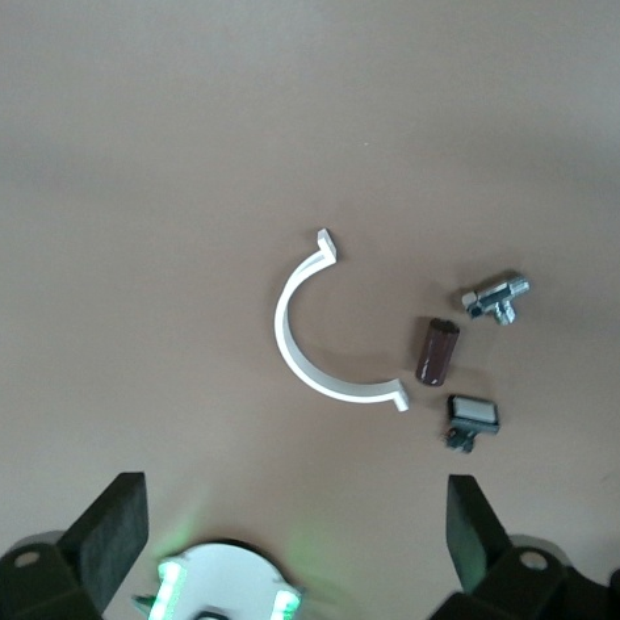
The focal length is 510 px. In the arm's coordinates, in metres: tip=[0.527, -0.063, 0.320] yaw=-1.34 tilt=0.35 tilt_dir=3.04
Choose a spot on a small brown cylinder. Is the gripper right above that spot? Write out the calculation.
Small brown cylinder: pixel (443, 334)
Where the gripper would land: (359, 232)
Offset right in the picture ≈ 0.079 m
Offset up in the picture ≈ -0.091 m
Picture right, in the arm's axes = (cos(yaw), sin(yaw)) = (cos(-1.34), sin(-1.34)) = (0.229, -0.973)
Picture up, in the arm's axes = (-sin(yaw), cos(yaw)) = (0.973, 0.229)
Move = offset right · picture right + offset up · picture up = 0.079 · (0.229, -0.973) + (-0.091) · (0.973, 0.229) = (-0.070, -0.098) m
New position = tip + move = (0.527, -0.063) + (-0.070, -0.098) = (0.457, -0.161) m
Distance to move = √((-0.070)² + (-0.098)²) = 0.120 m
Lined up (within 0.02 m)? 0.120 ≥ 0.02, so no
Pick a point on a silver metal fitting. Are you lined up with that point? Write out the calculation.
Silver metal fitting: pixel (491, 298)
Where the gripper would land: (359, 232)
Offset right in the picture ≈ 0.121 m
Offset up in the picture ≈ -0.056 m
Picture right, in the arm's axes = (cos(yaw), sin(yaw)) = (cos(-1.34), sin(-1.34)) = (0.229, -0.973)
Picture up, in the arm's axes = (-sin(yaw), cos(yaw)) = (0.973, 0.229)
Move = offset right · picture right + offset up · picture up = 0.121 · (0.229, -0.973) + (-0.056) · (0.973, 0.229) = (-0.027, -0.131) m
New position = tip + move = (0.527, -0.063) + (-0.027, -0.131) = (0.500, -0.194) m
Distance to move = √((-0.027)² + (-0.131)²) = 0.134 m
Lined up (within 0.02 m)? 0.134 ≥ 0.02, so no
